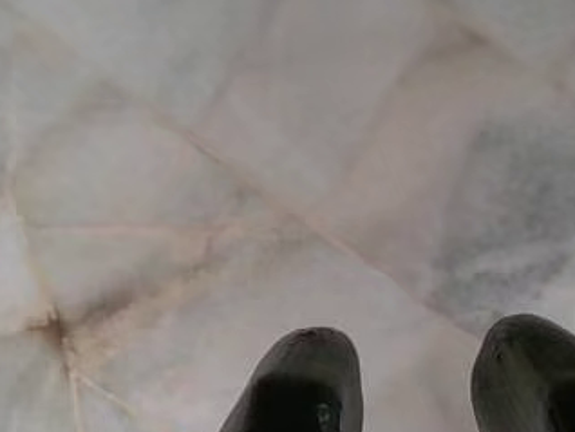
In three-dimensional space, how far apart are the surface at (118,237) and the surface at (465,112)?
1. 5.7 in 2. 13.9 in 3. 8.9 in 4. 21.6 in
2
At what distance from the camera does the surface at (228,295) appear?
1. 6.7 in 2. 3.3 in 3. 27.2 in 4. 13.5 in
3
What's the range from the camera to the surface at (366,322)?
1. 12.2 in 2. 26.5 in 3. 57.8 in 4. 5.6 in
2
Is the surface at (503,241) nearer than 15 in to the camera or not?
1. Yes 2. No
2
